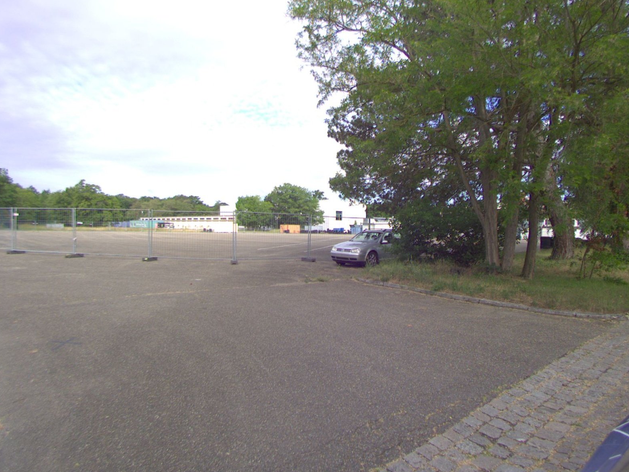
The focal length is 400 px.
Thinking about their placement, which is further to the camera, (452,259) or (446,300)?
(452,259)

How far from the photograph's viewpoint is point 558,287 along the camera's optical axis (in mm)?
9221

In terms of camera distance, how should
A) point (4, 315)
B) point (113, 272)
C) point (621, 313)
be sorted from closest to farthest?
point (4, 315) → point (621, 313) → point (113, 272)

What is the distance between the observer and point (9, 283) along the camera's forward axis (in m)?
9.38

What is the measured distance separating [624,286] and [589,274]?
217 cm

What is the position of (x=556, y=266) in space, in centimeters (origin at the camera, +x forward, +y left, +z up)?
(1466, -876, -105)

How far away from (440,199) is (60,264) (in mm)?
13038

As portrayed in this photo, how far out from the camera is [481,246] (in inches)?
499

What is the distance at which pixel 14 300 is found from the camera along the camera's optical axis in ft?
24.3

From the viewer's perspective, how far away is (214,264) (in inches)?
581

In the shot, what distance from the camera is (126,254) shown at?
18.4 m

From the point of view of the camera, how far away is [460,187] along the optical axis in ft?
48.7

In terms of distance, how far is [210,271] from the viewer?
12597 mm

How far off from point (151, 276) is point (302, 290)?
456 cm

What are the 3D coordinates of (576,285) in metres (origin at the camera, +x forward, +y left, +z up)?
(9.97, -6.45, -1.16)

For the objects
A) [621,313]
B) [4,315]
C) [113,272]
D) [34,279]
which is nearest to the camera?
[4,315]

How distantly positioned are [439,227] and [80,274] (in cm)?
1077

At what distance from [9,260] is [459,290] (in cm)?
1559

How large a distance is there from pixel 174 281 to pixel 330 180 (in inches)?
230

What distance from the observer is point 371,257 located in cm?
1513

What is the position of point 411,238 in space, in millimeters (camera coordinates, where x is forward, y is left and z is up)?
(13117, -3168, -84)

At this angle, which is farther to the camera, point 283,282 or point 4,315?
point 283,282
